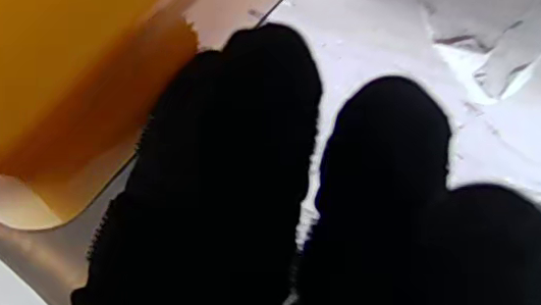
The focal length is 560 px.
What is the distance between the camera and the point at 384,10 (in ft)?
0.605

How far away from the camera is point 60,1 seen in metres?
0.088

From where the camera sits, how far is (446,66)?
0.190 m

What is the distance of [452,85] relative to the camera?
19.6cm

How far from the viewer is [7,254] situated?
494 mm

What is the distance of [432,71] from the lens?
19.6 cm

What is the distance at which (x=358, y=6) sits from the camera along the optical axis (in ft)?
0.624

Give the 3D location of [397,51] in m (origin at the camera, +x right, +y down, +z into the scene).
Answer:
(0.040, -0.033, 0.197)

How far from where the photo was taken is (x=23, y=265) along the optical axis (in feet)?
1.618

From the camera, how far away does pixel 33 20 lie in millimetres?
86
